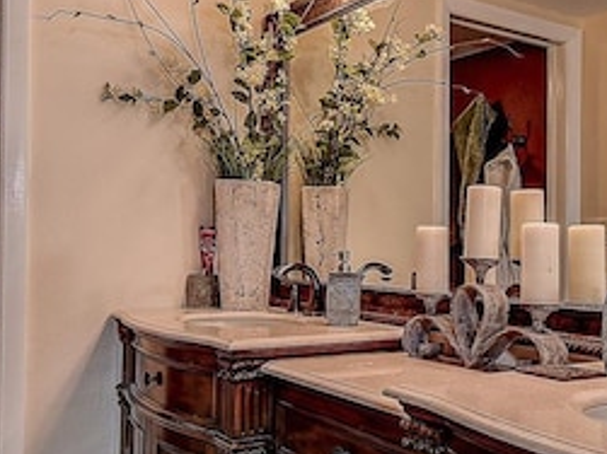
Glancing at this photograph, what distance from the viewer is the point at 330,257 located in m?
2.42

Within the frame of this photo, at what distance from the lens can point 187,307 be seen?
252 cm

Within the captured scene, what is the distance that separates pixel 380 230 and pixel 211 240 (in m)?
0.67

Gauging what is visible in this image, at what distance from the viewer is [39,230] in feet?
7.67

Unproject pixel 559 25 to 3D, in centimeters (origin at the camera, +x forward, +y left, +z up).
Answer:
(161, -58, 45)

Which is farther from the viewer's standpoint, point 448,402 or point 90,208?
point 90,208

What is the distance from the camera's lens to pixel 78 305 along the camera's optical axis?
7.88ft

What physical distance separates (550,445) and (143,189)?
1902 millimetres

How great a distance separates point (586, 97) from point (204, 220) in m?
1.46

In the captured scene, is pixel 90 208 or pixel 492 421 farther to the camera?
pixel 90 208

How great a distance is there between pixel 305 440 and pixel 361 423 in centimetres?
23

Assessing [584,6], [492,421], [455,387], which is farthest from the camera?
[584,6]

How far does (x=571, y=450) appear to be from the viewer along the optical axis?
81 centimetres

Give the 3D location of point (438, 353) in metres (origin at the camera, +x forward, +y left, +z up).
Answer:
(1.62, -0.30, -0.28)

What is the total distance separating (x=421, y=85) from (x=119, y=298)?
3.94 feet

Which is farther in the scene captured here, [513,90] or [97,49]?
[97,49]

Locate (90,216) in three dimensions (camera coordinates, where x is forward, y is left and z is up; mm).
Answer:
(2421, 667, 33)

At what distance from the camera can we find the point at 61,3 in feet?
7.83

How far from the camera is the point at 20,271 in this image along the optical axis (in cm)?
231

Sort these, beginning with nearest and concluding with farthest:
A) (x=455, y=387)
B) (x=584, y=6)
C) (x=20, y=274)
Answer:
1. (x=455, y=387)
2. (x=584, y=6)
3. (x=20, y=274)

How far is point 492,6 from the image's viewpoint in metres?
1.81

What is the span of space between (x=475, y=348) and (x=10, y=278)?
147 centimetres

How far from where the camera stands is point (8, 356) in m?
2.29
